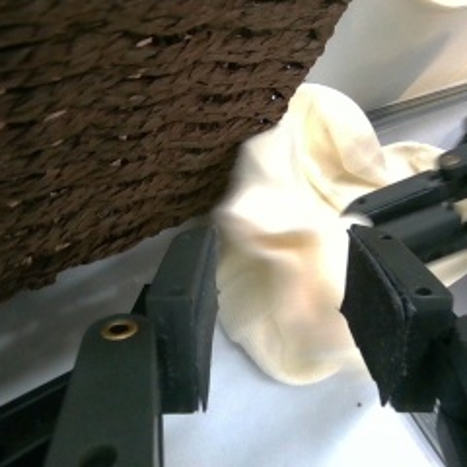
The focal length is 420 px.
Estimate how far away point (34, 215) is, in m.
0.108
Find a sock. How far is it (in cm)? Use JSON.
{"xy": [287, 281], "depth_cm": 13.0}
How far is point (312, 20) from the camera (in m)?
0.103
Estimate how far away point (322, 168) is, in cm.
18.0
